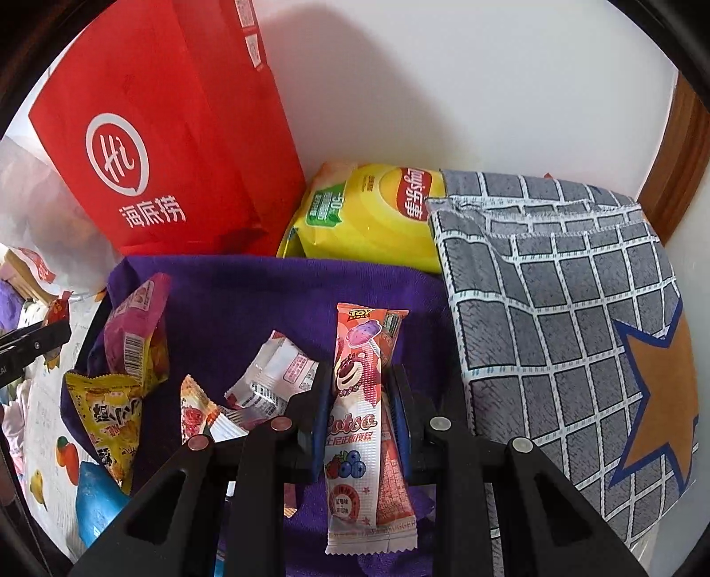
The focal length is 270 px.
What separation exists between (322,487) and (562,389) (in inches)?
6.55

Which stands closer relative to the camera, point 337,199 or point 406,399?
point 406,399

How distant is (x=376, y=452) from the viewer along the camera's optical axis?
8.0 centimetres

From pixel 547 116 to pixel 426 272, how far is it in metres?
0.218

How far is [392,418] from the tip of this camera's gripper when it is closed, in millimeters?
41

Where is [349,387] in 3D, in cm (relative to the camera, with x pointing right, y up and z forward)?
(-0.4, -3.2, 9.8)

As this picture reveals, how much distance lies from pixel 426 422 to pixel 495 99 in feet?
0.902

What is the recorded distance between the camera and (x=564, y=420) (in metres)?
0.125

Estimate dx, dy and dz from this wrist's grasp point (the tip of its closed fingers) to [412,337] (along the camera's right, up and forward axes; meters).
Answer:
(0.031, 0.015, 0.034)

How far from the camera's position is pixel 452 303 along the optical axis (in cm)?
14.4

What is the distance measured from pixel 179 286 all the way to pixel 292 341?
147 mm

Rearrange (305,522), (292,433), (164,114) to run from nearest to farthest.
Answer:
1. (292,433)
2. (164,114)
3. (305,522)

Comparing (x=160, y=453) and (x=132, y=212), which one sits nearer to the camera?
(x=160, y=453)

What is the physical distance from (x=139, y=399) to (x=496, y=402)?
0.226 meters

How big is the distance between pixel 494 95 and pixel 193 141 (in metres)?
0.254

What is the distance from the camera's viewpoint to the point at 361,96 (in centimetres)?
20.1

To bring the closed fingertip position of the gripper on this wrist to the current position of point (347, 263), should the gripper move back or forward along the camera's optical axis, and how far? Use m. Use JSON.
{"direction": "forward", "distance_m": 0.064}

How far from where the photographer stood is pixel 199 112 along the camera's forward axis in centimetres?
10.5

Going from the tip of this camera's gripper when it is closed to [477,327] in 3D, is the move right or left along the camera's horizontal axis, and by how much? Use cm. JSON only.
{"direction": "right", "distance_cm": 6.1}

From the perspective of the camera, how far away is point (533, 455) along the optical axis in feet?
0.184

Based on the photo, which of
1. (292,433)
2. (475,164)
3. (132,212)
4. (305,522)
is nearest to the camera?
(292,433)

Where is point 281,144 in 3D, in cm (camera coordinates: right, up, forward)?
(-6.9, 13.8, 20.3)

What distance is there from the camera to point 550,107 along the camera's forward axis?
170mm

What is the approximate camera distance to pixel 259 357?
179 millimetres

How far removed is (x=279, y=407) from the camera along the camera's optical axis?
0.503ft

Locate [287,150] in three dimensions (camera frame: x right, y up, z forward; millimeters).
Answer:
(-67, 139, 217)

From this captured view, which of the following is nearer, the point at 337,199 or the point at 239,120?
the point at 239,120
